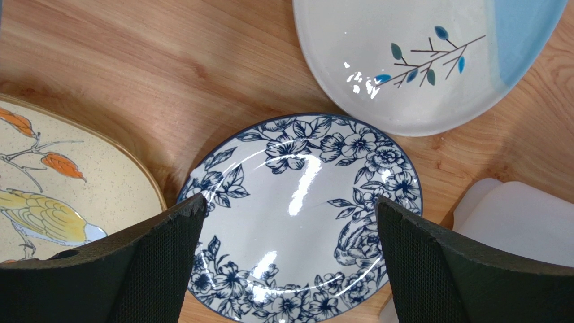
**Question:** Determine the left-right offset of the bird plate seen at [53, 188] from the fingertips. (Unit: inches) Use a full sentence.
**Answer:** The lateral move that lines the hand up with the bird plate seen at [53, 188] is 6.7in left.

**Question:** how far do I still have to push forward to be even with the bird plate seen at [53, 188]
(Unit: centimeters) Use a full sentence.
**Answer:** The approach depth from the fingertips to the bird plate seen at [53, 188] is about 3.6cm.

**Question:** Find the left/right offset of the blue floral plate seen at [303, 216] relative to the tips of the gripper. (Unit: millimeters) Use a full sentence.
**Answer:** To line the gripper up with the blue floral plate seen at [303, 216], it needs to move 12mm right.

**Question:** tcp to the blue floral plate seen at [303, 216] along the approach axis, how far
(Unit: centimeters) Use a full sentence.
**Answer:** Measured along the approach axis, the fingertips are short of the blue floral plate seen at [303, 216] by 4.9cm.

